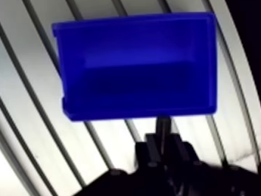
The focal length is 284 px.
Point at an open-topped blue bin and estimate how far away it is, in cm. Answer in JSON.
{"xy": [136, 64], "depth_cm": 33.9}
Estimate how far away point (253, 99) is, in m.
0.34
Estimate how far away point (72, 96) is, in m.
0.33
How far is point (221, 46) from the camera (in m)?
0.33
